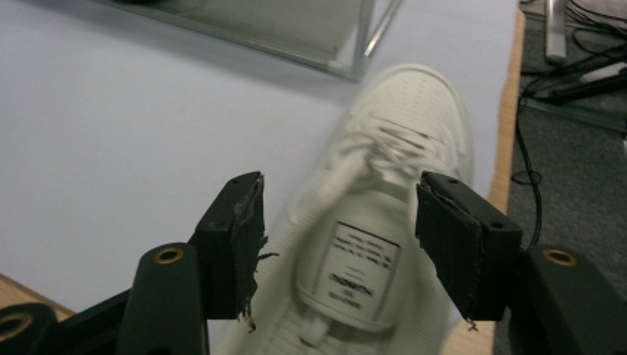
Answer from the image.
Q1. How far does the camera sit from the spot at pixel (85,139)?
A1. 27.3 centimeters

Q2. Find which of the white sneaker seen at (400,139) and the spot at pixel (531,290) lies farther from the camera.
A2. the white sneaker seen at (400,139)

Q3. How far away from the viewer does the spot at pixel (605,62) sit?
A3. 123.2 centimeters

Q4. Please report the distance between the lens and the spot at pixel (496,301).
A4. 7.3 centimeters

Q5. I'm trying to figure out if the spot at pixel (204,62) or the spot at pixel (222,221) is closer to the camera. Which?
A5. the spot at pixel (222,221)

